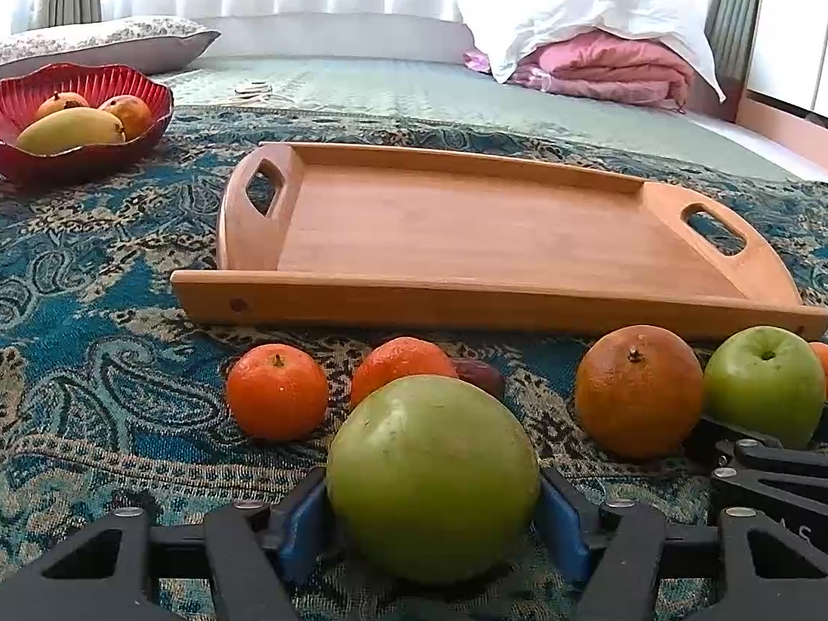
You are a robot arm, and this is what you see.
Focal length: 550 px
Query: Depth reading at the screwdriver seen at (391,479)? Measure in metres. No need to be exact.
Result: There isn't a screwdriver in this view.
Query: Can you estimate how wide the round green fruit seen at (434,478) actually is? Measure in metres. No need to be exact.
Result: 0.05 meters
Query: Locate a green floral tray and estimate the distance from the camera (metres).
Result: This image doesn't seem to have a green floral tray in it.
